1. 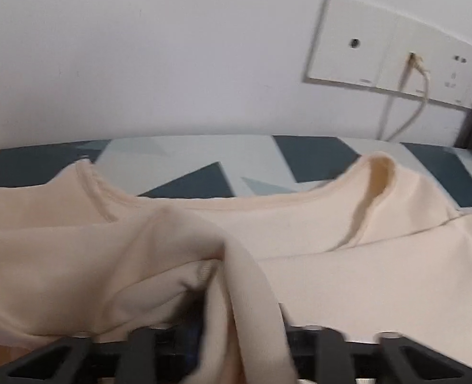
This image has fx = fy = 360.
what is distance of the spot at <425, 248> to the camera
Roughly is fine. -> 232 millimeters
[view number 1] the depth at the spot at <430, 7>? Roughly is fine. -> 307 millimeters
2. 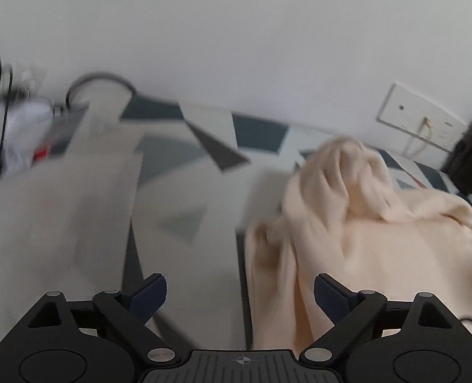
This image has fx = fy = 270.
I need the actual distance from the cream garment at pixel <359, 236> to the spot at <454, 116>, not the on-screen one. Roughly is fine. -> 476 millimeters
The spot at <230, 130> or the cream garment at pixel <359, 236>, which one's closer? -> the cream garment at pixel <359, 236>
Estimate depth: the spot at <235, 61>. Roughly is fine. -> 423 millimeters
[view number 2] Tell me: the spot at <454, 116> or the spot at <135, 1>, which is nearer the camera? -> the spot at <135, 1>
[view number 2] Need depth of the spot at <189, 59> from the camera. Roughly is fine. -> 417 millimeters
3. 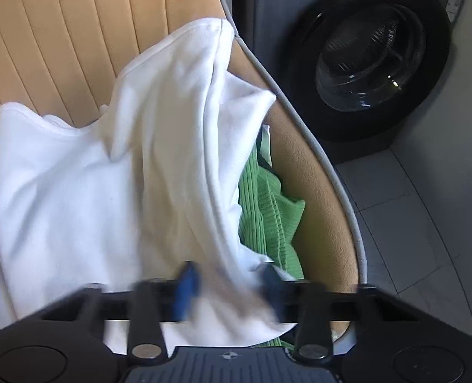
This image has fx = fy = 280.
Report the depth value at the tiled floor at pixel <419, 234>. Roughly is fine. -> 845 millimeters
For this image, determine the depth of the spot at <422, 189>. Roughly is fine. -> 859 millimeters
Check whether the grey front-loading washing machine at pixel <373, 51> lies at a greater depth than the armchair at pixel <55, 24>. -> yep
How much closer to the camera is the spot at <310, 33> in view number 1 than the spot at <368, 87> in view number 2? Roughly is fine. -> 150 millimeters
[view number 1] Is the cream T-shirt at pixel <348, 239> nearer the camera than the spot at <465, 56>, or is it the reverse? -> the cream T-shirt at pixel <348, 239>
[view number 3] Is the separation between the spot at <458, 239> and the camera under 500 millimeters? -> nope
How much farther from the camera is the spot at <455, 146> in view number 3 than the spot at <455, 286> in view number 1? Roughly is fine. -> 461 millimeters
